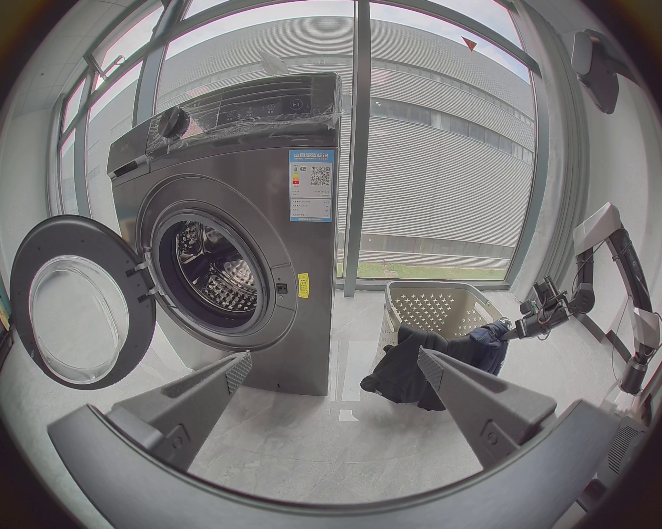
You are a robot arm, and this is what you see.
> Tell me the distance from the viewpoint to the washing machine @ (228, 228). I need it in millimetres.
295 mm.
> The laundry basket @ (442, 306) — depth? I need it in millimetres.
637 mm.
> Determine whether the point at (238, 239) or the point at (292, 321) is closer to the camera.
The point at (238, 239).
